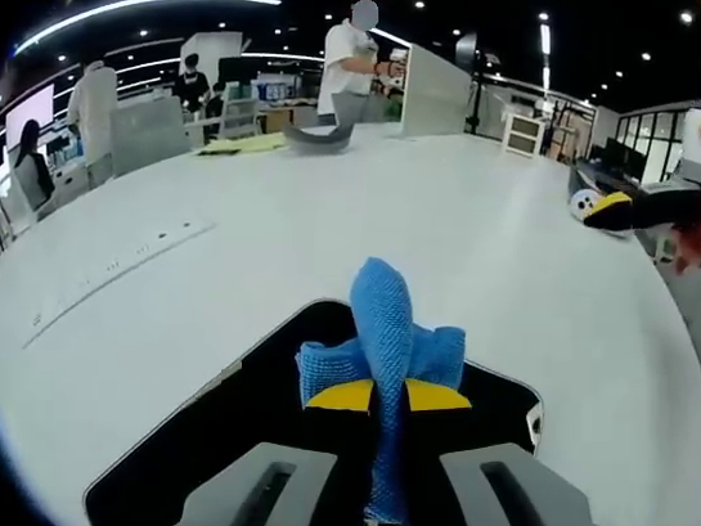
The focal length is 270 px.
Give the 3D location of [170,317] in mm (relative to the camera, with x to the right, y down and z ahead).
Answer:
(-137, 40, 169)

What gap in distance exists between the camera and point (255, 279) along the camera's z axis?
0.692ft

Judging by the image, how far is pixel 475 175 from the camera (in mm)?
523

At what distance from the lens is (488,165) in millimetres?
646

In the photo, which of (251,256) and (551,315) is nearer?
(551,315)

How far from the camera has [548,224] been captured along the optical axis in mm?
335

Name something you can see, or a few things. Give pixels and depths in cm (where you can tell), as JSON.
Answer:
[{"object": "mirror", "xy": [211, 443]}, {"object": "white table", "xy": [340, 224], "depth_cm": 29.3}]

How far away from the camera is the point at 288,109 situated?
3956 millimetres

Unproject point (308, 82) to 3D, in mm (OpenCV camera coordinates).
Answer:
(-1026, -3884, 4935)

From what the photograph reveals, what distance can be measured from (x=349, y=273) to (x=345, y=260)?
0.065 feet

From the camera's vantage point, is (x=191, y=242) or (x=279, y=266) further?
(x=191, y=242)

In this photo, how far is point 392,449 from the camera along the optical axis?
0.085m

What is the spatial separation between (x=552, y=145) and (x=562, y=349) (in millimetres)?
6185

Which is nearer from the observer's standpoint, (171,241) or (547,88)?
(171,241)

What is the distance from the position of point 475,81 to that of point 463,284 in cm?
187.2

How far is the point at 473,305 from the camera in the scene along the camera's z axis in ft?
0.625

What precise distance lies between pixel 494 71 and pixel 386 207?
22.365ft

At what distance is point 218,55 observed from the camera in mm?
3872
